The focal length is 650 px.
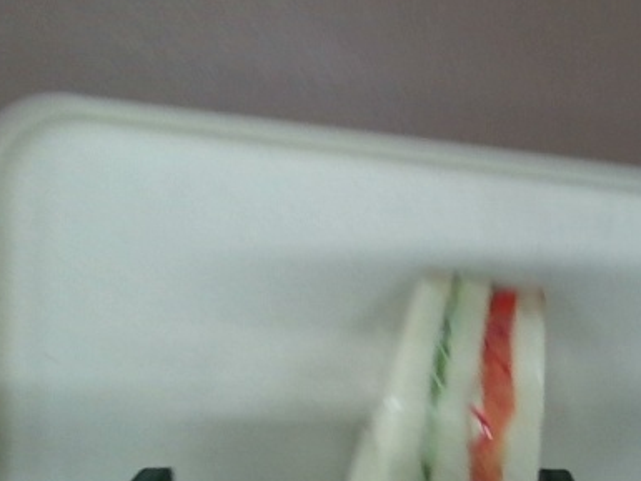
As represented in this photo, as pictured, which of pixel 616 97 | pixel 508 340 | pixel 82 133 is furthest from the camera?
pixel 82 133

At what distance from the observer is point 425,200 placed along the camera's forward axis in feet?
0.796

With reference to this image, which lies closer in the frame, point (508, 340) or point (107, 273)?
point (508, 340)

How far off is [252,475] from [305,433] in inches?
1.11

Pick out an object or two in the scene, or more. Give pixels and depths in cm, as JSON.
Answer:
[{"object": "cream tray", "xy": [172, 283], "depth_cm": 25.7}]

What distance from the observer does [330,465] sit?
25.9 centimetres

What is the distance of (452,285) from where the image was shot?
23.0cm

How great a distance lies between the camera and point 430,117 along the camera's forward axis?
0.784ft

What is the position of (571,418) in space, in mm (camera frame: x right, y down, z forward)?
(101, 72, 246)

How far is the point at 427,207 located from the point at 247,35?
0.090m

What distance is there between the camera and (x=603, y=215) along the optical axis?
236mm

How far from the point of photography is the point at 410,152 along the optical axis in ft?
0.792

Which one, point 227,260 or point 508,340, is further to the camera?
point 227,260

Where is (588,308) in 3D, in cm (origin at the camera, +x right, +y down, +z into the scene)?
(10.5, 2.7, 24.0)

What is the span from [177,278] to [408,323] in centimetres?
9.3

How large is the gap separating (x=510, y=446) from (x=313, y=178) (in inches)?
4.72

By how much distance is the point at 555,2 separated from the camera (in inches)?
9.02

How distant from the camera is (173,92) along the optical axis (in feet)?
0.815
